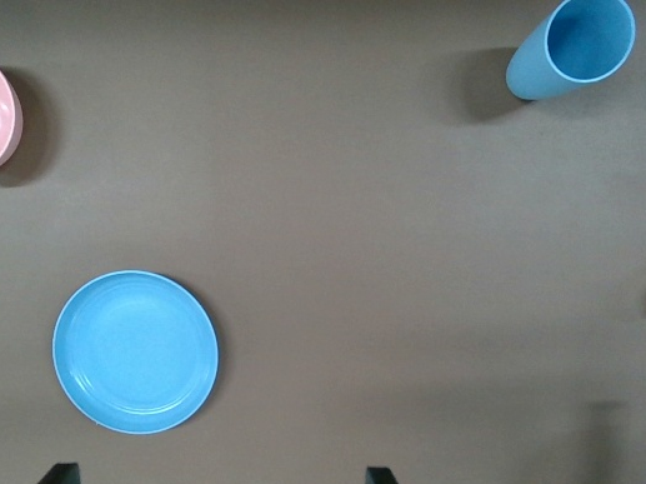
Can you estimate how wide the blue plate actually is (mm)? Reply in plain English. It's about 200 mm across.
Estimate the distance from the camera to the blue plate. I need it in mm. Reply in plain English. 589 mm.
